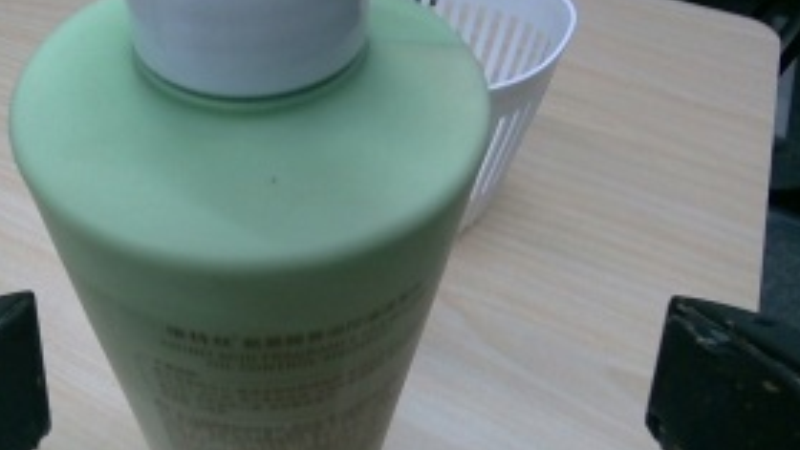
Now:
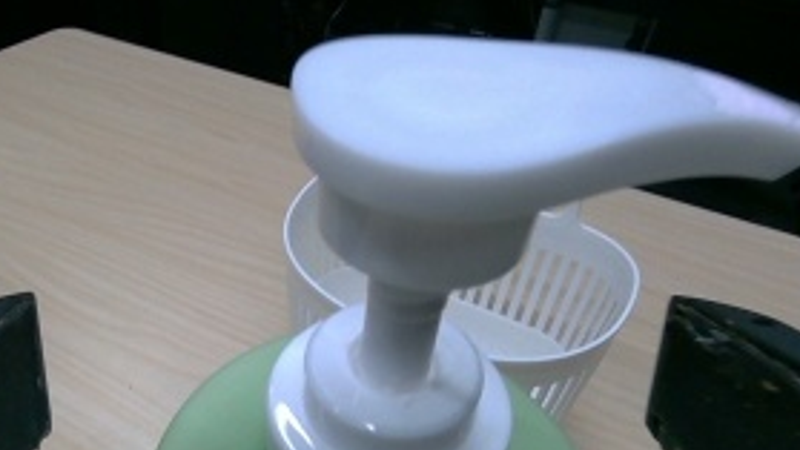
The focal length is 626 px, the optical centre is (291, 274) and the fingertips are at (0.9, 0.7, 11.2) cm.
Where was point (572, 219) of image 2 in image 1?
out of view
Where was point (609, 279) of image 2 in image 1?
[544, 26]
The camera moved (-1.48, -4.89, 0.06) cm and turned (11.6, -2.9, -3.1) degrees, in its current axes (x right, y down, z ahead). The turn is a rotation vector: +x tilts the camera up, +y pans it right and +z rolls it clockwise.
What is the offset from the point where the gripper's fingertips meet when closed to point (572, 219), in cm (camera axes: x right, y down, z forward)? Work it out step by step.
In image 1: out of view, so can't triangulate
Depth ≈ 30.4 cm
Right of the camera = (x - centre x) × depth / focal length = (572 - 291) × 30.4 / 626 = 13.6 cm
Down from the camera = (y - centre y) × depth / focal length = (219 - 274) × 30.4 / 626 = -2.7 cm
Offset = (right, down, depth) - fingertips = (13.6, -2.7, 30.4) - (0.9, 0.7, 11.2) = (12.7, -3.4, 19.2) cm
Between the fingers? no
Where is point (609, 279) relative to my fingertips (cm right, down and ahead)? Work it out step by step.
In image 1: (544, 26)
Lens distortion: small
Without the rotation = (544, 26) rotated by (-11.6, 2.9, 3.1) degrees = (576, 174)
Shift in y = 174 - 279 = -105 px
Pixels from centre = 174 - 274 = -100 px
Depth = (focal length × move down - pixels from centre × move ahead) / shift = (626 × (-4.89) - (-100) × 0.06) / (-105) = (-3061.14 - (-6)) / (-105) = -3055.14 / (-105) = 29.1 cm
Right of the camera = (x - centre x) × depth / focal length = (609 - 291) × 29.1 / 626 = 14.8 cm
Down from the camera = (y - centre y) × depth / focal length = (279 - 274) × 29.1 / 626 = 0.2 cm
Offset = (right, down, depth) - fingertips = (14.8, 0.2, 29.1) - (0.9, 0.7, 11.2) = (13.9, -0.5, 17.9) cm
Between the fingers? no
